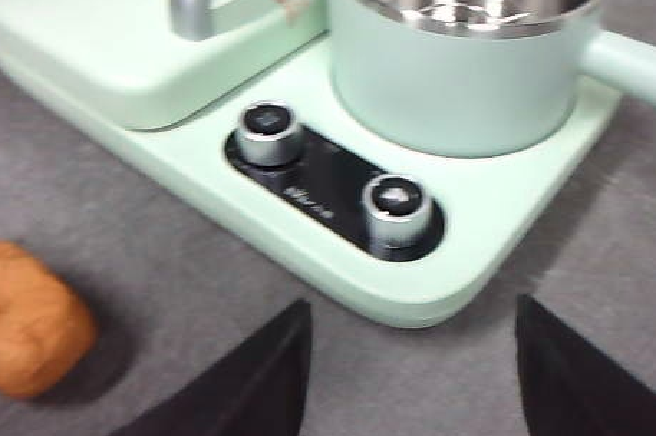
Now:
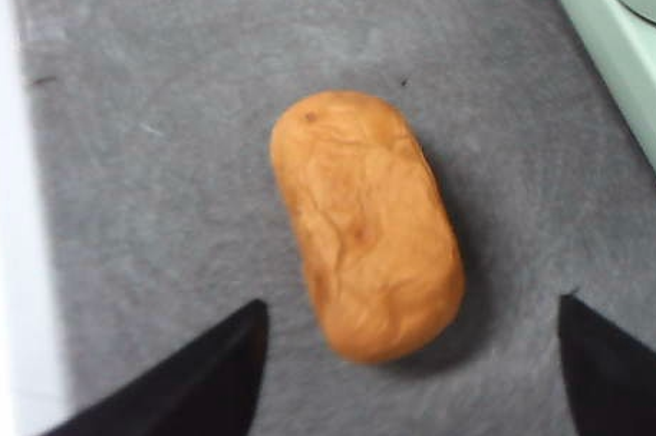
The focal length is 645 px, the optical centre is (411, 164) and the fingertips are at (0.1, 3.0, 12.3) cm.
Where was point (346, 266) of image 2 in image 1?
out of view
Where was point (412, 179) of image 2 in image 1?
[23, 267]
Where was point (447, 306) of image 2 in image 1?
[77, 325]
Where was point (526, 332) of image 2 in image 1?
[159, 337]
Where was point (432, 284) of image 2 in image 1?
[58, 314]
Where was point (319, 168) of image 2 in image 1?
out of view
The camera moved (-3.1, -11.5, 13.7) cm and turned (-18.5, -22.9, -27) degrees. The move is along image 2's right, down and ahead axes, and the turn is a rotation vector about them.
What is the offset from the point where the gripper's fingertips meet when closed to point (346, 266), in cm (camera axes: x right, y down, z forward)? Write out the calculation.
In image 1: out of view, so can't triangulate
Depth ≈ 18.3 cm
Right of the camera = (x − centre x) × depth / focal length = (346 − 411) × 18.3 / 645 = -1.8 cm
Down from the camera = (y − centre y) × depth / focal length = (266 − 164) × 18.3 / 645 = 2.9 cm
From the fingertips = (right, down, depth) − fingertips = (-1.8, 2.9, 18.3) − (0.1, 3.0, 12.3) = (-1.9, -0.1, 6.0) cm
Between the fingers? no
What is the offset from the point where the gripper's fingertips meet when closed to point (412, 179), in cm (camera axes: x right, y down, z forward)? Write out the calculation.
In image 1: (23, 267)
Lens distortion: small
With the camera's turn undone = (23, 267) rotated by (18.5, 22.9, 27) degrees = (347, -51)
Disparity in y = -51 − 179 = -230 px
Pixels from centre = -51 − 164 = -215 px
Depth = (focal length × move down − pixels from centre × move ahead) / disparity = (645 × (-11.5) − (-215) × 13.7) / (-230) = (-7417.5 − (-2945.5)) / (-230) = -4472 / (-230) = 19.4 cm
Right of the camera = (x − centre x) × depth / focal length = (412 − 411) × 19.4 / 645 = 0.0 cm
Down from the camera = (y − centre y) × depth / focal length = (179 − 164) × 19.4 / 645 = 0.5 cm
From the fingertips = (right, down, depth) − fingertips = (0.0, 0.5, 19.4) − (0.1, 3.0, 12.3) = (-0.1, -2.5, 7.1) cm
Between the fingers? no
